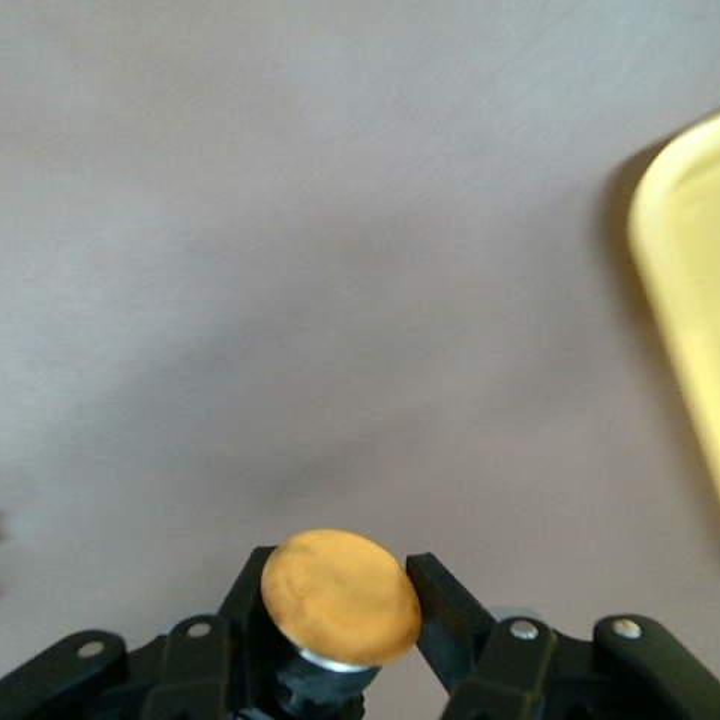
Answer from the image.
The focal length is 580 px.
width of the yellow button (meters)? Around 0.036 meters.
Depth to the yellow button, please. Use meters. Around 0.121 meters.
